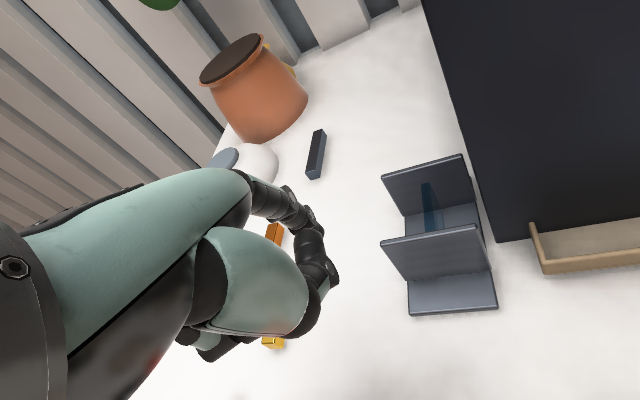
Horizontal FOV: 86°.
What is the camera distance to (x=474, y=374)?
23.2 cm

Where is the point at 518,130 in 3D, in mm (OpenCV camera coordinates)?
(112, -39, 194)

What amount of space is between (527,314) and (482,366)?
48mm

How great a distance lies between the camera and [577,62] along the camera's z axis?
0.162 m

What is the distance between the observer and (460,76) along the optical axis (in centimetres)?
17.4

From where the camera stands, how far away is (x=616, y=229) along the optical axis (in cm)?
23.8

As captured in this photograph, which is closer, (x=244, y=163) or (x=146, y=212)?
(x=146, y=212)

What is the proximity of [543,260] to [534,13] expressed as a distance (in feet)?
0.522

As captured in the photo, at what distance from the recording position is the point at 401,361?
0.853 feet

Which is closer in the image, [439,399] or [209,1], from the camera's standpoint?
[439,399]

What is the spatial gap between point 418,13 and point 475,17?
1.685 ft

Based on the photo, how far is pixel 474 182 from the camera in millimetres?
326

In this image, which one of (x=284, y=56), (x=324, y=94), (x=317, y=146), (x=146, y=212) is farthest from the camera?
(x=284, y=56)

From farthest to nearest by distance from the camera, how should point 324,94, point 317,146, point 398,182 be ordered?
point 324,94 > point 317,146 > point 398,182

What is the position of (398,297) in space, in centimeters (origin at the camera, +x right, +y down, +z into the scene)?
(6.7, 8.3, 29.3)

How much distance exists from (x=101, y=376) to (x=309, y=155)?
417 mm

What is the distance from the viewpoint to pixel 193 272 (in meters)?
0.080

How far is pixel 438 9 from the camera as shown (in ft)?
0.498

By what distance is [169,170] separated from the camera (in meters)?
1.042

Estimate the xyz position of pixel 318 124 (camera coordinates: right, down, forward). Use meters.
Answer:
(-0.002, -0.116, 0.533)

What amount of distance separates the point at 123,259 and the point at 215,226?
3.3 cm

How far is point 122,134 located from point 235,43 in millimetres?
549
